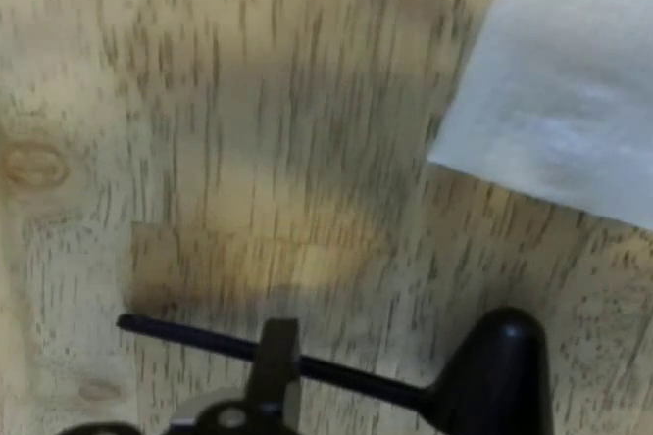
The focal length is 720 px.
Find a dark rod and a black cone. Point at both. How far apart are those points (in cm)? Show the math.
Dark rod: at (345, 377), depth ≈ 18.7 cm
Black cone: at (485, 402), depth ≈ 17.7 cm
Offset across the image ≈ 3.5 cm
Depth offset = 18.7 - 17.7 = 1.0 cm
Straight-line distance = √(offset across the image² + depth offset²) = √(3.5² + 1.0²) = 3.6 cm
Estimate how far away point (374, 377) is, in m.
0.188
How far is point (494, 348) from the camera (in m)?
0.175
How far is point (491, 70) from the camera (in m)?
0.148
